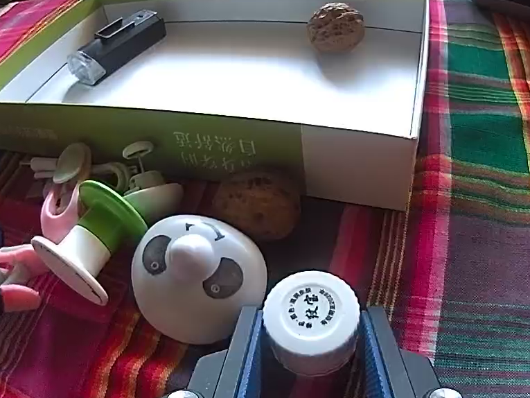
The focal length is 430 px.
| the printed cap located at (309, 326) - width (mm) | 26 |
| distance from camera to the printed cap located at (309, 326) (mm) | 111 |
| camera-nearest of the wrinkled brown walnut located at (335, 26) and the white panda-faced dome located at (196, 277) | white panda-faced dome |
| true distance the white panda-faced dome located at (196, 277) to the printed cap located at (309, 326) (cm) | 3.6 |
